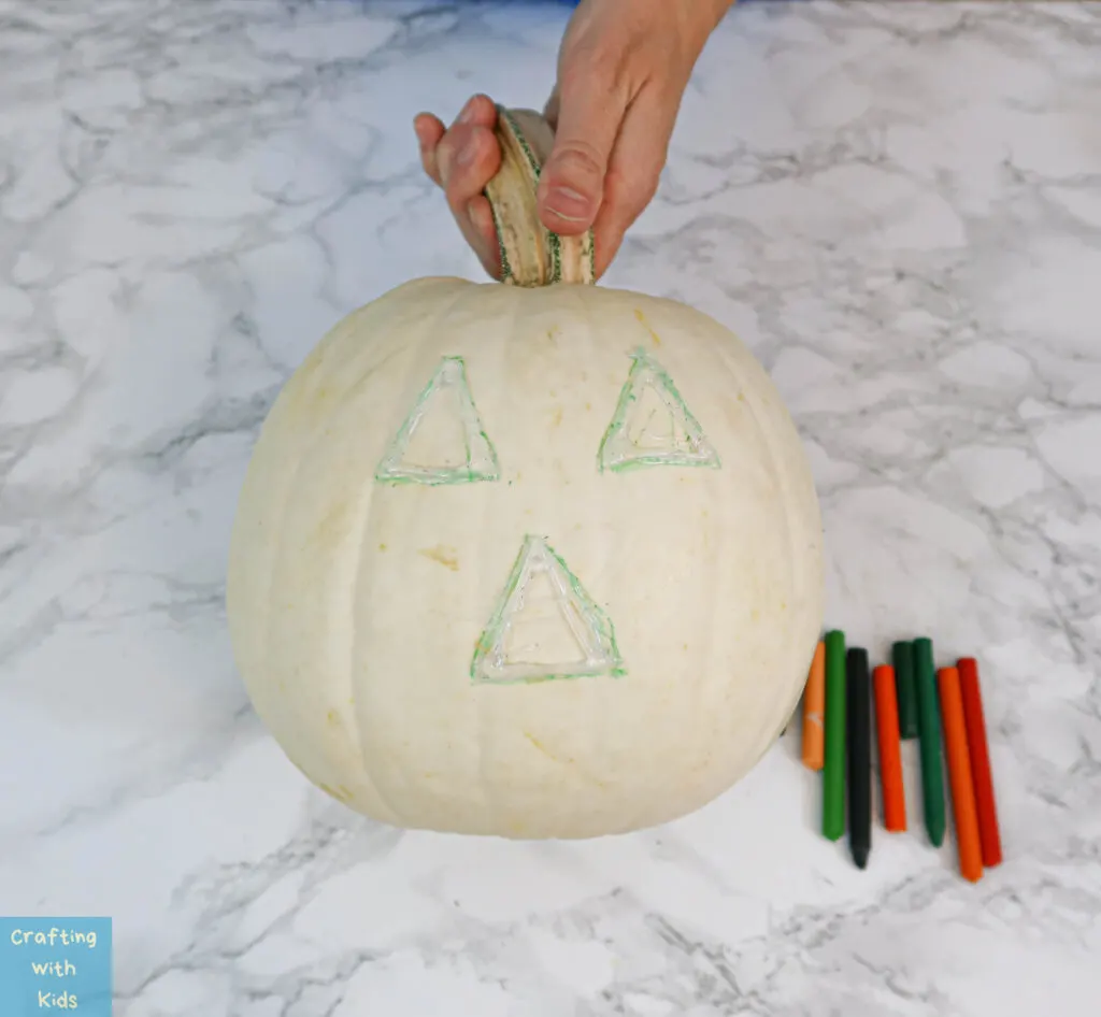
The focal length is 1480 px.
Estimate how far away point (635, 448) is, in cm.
48.1
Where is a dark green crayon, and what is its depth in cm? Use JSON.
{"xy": [859, 754], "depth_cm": 59.8}
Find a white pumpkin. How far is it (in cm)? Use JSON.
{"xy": [524, 549], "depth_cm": 47.2}
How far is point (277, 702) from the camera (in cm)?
50.2
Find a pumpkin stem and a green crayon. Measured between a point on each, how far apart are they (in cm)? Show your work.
Pumpkin stem: at (523, 211), depth ≈ 54.0 cm
Green crayon: at (929, 739), depth ≈ 59.9 cm
Gap across the image ≈ 26.0 cm
Depth gap = 59.9 - 54.0 = 5.9 cm
Straight-line distance = √(gap across the image² + depth gap²) = √(26.0² + 5.9²) = 26.7 cm
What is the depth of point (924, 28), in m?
0.679
